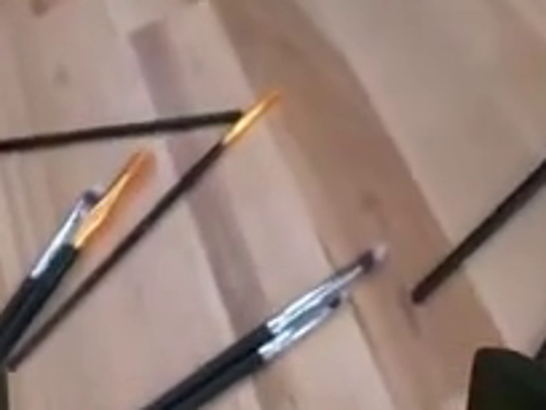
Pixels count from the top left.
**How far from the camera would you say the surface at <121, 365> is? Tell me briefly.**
The depth is 33.6 centimetres.

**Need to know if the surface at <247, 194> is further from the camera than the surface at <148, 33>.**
no

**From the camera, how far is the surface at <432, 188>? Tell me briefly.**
34.8 centimetres, roughly.

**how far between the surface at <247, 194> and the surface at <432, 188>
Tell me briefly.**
Estimated: 7.4 centimetres.

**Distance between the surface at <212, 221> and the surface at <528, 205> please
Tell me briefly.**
Roughly 12.2 centimetres in a straight line.

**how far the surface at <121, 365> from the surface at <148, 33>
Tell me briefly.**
approx 17.4 centimetres

